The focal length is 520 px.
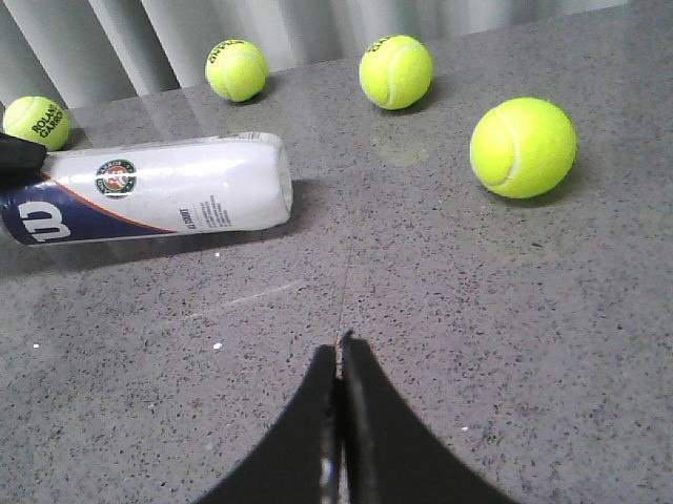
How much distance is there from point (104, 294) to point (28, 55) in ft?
1.671

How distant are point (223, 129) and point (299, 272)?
260mm

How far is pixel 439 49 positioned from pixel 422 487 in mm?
578

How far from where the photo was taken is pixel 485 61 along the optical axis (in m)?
0.530

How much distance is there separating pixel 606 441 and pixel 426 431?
19.7 cm

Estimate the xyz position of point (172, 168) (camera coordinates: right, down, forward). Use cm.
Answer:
(-11.3, -5.0, 36.7)

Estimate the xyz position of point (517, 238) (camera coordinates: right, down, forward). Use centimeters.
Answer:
(11.9, -0.1, 33.6)

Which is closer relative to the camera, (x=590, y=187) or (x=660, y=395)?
(x=660, y=395)

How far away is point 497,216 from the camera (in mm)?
356

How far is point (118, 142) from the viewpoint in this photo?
0.597 metres

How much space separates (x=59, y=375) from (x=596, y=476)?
0.316 meters

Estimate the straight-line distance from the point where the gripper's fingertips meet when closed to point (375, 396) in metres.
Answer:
0.029

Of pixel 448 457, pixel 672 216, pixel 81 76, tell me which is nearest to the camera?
pixel 448 457

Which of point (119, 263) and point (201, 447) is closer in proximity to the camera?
point (201, 447)

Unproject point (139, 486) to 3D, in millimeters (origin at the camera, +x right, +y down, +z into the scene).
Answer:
(-100, 128, 270)

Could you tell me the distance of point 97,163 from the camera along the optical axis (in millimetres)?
372

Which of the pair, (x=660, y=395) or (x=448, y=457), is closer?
(x=448, y=457)

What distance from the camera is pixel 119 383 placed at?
1.066ft

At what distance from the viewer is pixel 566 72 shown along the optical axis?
47.5 centimetres

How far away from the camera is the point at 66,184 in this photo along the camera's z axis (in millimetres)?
365

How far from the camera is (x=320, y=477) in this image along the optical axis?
67 mm

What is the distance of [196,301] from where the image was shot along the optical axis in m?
0.365

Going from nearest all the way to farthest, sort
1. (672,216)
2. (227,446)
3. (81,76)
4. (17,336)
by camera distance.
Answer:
(227,446)
(672,216)
(17,336)
(81,76)

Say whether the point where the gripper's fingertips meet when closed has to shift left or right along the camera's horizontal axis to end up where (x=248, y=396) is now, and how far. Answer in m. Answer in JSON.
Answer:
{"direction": "left", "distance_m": 0.051}

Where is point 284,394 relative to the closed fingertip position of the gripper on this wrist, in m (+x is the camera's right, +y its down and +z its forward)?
(-0.030, 0.055, 0.174)

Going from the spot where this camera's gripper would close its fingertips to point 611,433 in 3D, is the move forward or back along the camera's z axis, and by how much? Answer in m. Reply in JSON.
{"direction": "forward", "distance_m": 0.118}
